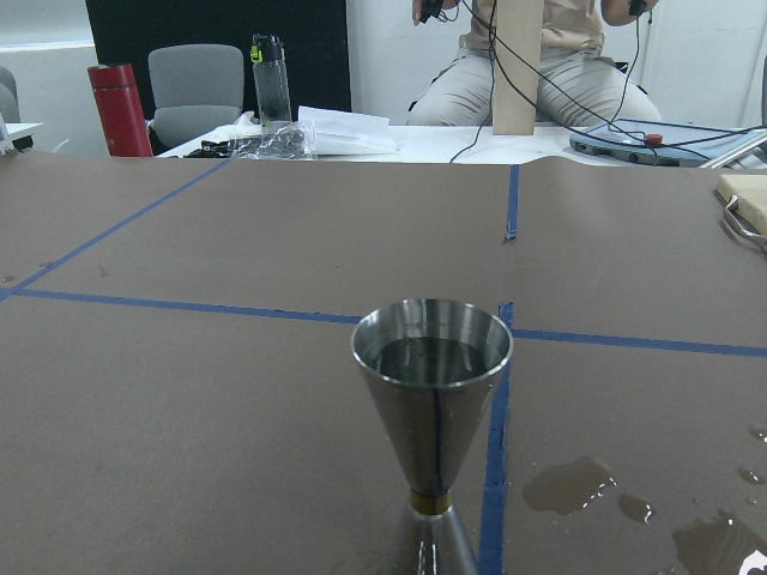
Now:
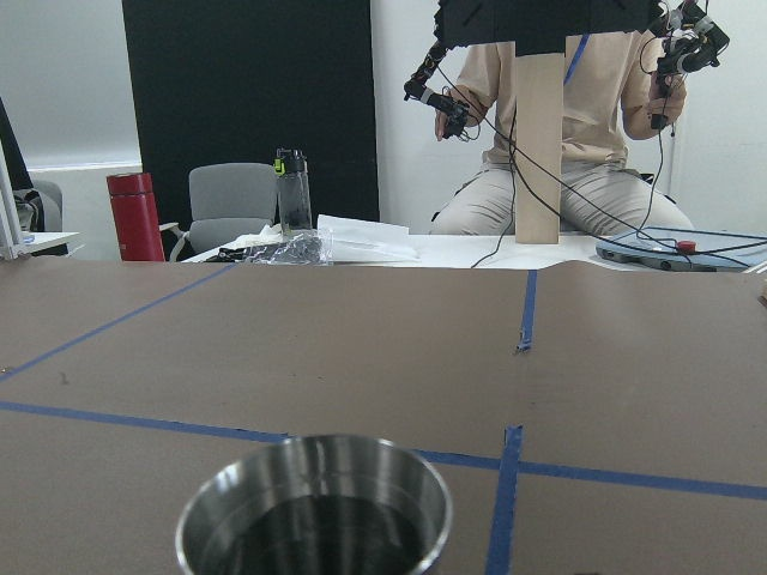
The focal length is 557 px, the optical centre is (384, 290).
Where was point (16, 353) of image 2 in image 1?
[47, 249]
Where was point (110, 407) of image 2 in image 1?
[157, 295]
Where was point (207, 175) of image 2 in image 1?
[168, 58]
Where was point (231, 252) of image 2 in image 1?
[215, 145]
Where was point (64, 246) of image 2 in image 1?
[29, 137]
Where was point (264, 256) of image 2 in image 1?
[249, 150]
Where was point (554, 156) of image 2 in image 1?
[533, 45]
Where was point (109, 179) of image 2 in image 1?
[90, 70]
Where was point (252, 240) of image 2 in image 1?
[233, 132]
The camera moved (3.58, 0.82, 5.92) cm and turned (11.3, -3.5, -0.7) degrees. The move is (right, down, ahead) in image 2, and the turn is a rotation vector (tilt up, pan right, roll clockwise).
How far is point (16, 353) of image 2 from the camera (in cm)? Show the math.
Match in image 1: (47, 249)
Lens distortion: small
Without the rotation = (47, 249) rotated by (-11.3, 3.5, 0.7) degrees = (90, 355)
Parallax in x = 90 − 16 = 74 px
Pixels from centre = 90 − 384 = -294 px
Depth = (focal length × move right − pixels from centre × move ahead) ÷ parallax = (557 × 3.58 − (-294) × 5.92) ÷ 74 = (1994.06 − (-1740.48)) ÷ 74 = 3734.54 ÷ 74 = 50.5 cm
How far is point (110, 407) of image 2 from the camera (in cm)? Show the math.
Match in image 1: (157, 295)
Lens distortion: small
Without the rotation = (157, 295) rotated by (-11.3, 3.5, 0.7) degrees = (191, 403)
Parallax in x = 191 − 110 = 81 px
Pixels from centre = 191 − 384 = -193 px
Depth = (focal length × move right − pixels from centre × move ahead) ÷ parallax = (557 × 3.58 − (-193) × 5.92) ÷ 81 = (1994.06 − (-1142.56)) ÷ 81 = 3136.62 ÷ 81 = 38.7 cm
